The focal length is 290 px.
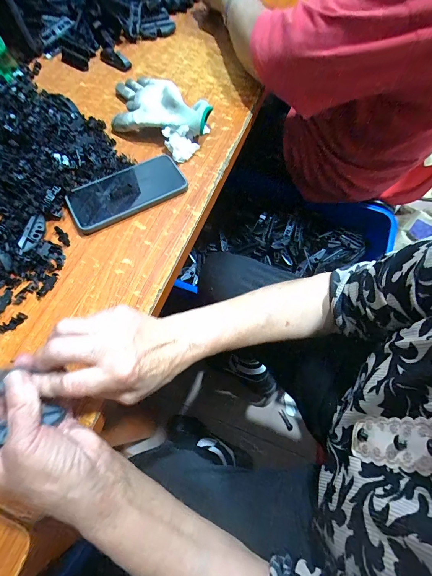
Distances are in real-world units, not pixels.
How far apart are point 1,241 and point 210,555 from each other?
1.367 ft

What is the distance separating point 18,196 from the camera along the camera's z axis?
1.307ft

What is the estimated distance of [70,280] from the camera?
1.198ft

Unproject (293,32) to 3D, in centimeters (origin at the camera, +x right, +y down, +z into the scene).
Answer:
(11.6, -38.0, 42.5)

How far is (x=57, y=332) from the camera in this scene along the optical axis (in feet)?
0.80

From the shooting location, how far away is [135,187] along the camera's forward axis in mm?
410

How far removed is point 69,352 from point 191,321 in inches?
5.02

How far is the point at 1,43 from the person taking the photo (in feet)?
1.67

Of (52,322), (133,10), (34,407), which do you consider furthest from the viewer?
(133,10)

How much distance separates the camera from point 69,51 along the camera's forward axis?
56.3 cm

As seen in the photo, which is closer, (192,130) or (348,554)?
(348,554)

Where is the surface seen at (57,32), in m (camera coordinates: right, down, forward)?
(-0.326, -0.524, 0.586)

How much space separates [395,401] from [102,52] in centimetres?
76.3

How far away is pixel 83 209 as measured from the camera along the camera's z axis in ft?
1.34

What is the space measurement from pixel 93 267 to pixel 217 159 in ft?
0.82

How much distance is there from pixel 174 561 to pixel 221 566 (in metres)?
0.05

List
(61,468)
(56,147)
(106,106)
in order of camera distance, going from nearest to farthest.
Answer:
1. (61,468)
2. (56,147)
3. (106,106)

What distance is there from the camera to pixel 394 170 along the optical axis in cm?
67.5

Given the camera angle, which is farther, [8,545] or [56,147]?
[56,147]

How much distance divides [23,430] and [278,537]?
27.9 centimetres

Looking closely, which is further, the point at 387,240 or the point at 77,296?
the point at 387,240

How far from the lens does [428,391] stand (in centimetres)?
22.4

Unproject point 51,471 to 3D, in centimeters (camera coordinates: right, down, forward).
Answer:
(-12.1, 13.4, 20.9)
